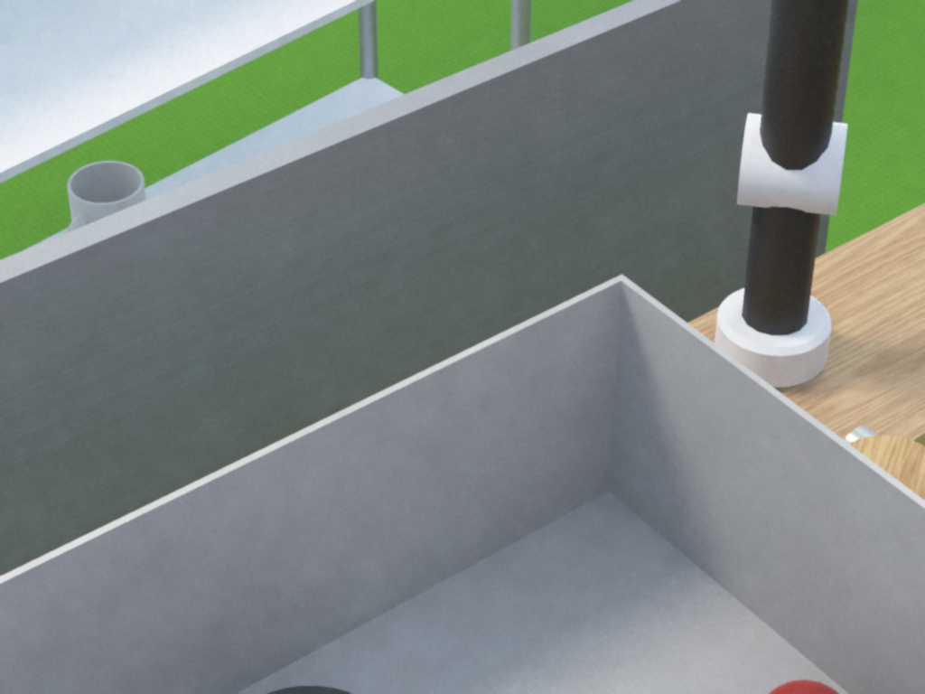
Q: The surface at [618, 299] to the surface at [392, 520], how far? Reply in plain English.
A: Roughly 18 cm.
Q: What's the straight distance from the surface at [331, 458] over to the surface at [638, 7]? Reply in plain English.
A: That's roughly 52 cm.
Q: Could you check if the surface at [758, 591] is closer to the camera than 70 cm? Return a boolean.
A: False
